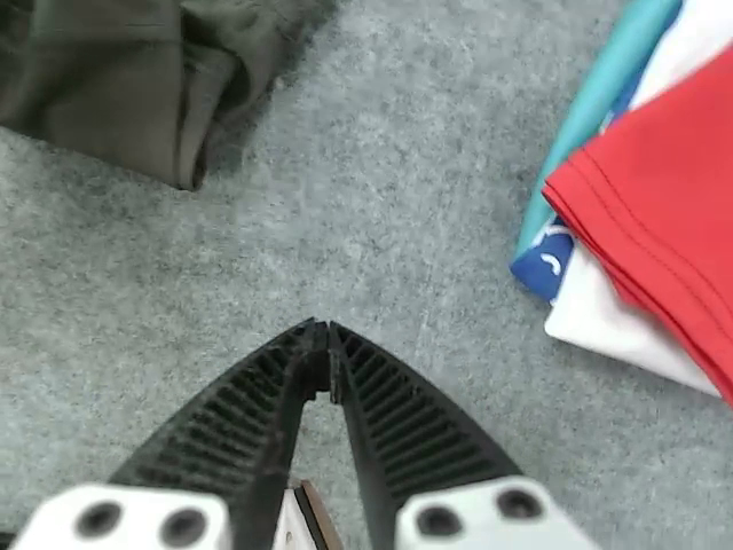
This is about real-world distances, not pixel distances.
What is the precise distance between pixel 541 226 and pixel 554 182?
0.033 meters

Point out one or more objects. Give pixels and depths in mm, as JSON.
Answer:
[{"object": "red shirt", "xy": [677, 195], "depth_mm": 198}]

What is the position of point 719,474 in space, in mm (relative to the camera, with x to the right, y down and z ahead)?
(200, 115, 288)

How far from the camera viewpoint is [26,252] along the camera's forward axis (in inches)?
9.23

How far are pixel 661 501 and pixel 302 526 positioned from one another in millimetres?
197

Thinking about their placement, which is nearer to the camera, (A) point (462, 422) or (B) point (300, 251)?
(A) point (462, 422)

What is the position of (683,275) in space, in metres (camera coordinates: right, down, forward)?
(0.122, 0.003, 0.197)

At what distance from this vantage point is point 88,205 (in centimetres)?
23.3

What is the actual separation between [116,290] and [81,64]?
0.097 meters

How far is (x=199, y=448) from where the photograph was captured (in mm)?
89

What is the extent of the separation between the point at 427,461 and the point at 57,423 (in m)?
0.226

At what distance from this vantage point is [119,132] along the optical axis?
0.676ft

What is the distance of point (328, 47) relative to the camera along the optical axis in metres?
0.230

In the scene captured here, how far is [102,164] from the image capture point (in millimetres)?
230

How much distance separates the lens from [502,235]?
252 mm

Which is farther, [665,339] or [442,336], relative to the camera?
[442,336]

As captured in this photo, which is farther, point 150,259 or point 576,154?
point 150,259

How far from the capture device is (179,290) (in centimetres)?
24.3
